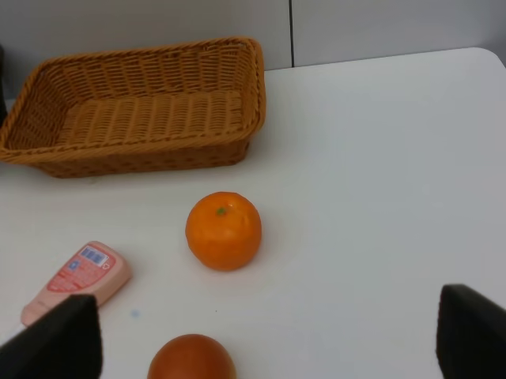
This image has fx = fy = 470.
Suppose a check flags an error unless the red-orange fruit @ [193, 361] sits right of the gripper from the camera's view. Would the check pass?
Answer:
no
With left and right reversed by mistake, which of the red-orange fruit @ [193, 361] or the pink tube @ [74, 280] would be picked as 'the one on the left'?
Answer:
the red-orange fruit
Is there more horizontal room between the pink tube @ [74, 280] and the left edge of the photo than between it and the right edge?
Answer:
no
Swinging the camera right or left would put the tan basket @ [139, 155] closer to the centre of view. Which is it?
Answer:
left
